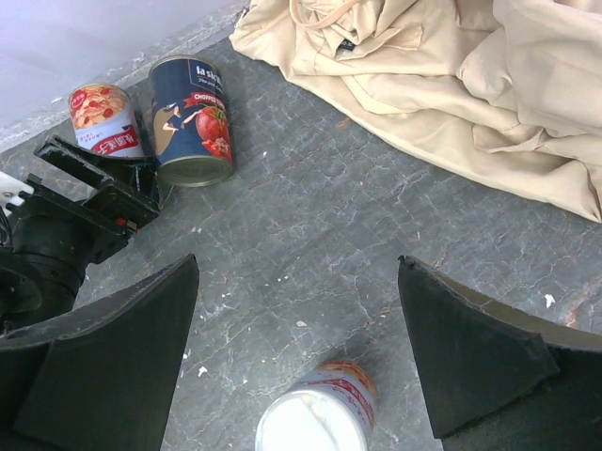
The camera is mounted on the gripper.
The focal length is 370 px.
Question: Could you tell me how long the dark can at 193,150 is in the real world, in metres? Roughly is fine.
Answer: 0.13 m

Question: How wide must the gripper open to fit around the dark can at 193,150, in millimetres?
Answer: 69 mm

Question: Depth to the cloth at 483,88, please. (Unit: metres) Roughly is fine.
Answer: 0.29 m

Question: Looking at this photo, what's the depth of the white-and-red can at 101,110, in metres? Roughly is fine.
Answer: 0.38 m

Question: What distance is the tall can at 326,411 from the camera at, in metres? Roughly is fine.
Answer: 0.21 m

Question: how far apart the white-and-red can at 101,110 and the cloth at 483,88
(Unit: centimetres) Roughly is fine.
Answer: 36 cm

